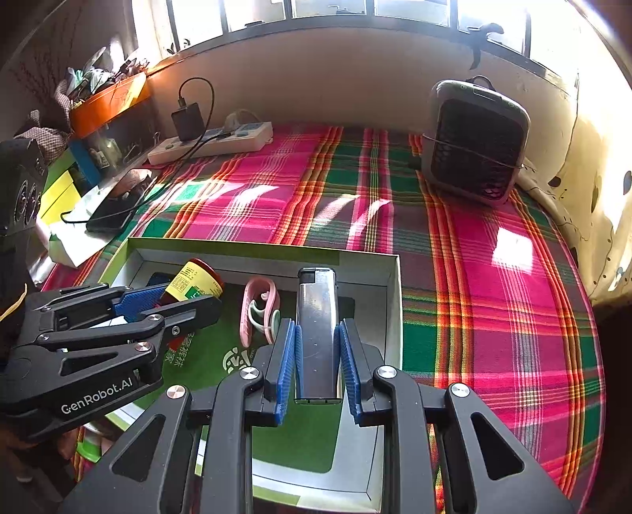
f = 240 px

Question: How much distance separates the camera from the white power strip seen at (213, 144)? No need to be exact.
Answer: about 341 millimeters

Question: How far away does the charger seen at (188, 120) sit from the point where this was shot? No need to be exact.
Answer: about 336 millimeters

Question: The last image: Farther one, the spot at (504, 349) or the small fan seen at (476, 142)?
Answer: the small fan seen at (476, 142)

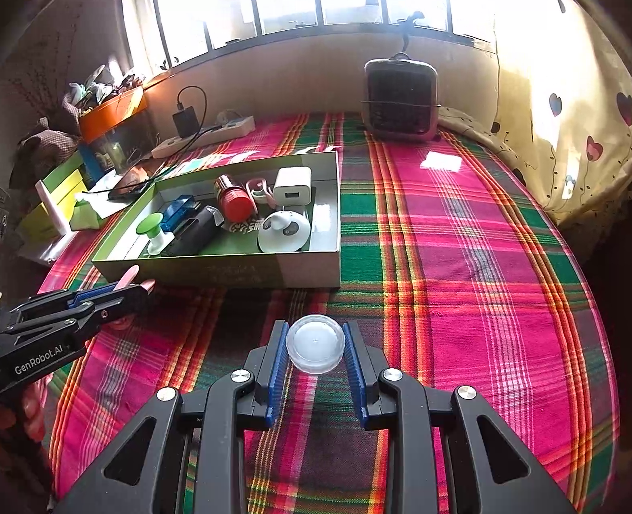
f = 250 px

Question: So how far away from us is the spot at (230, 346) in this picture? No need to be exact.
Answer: about 148 millimeters

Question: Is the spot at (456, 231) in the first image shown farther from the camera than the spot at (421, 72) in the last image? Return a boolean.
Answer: false

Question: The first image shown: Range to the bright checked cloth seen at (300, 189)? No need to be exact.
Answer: about 264 millimeters

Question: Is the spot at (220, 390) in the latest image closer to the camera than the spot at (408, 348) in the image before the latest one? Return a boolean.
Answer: true

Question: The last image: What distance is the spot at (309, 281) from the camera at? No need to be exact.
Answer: about 167 millimeters

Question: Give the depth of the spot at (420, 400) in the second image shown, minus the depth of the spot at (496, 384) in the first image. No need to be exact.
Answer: -56 millimeters

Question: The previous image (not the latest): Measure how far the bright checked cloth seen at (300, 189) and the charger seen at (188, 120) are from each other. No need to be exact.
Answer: about 281 millimeters

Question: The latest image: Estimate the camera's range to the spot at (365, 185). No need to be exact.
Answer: about 260 millimeters

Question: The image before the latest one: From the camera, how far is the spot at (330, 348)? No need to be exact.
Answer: about 114 millimeters

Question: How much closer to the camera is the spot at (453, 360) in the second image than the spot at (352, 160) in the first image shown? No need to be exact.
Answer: 181 millimeters

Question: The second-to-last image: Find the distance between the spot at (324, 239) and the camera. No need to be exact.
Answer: about 213 millimeters

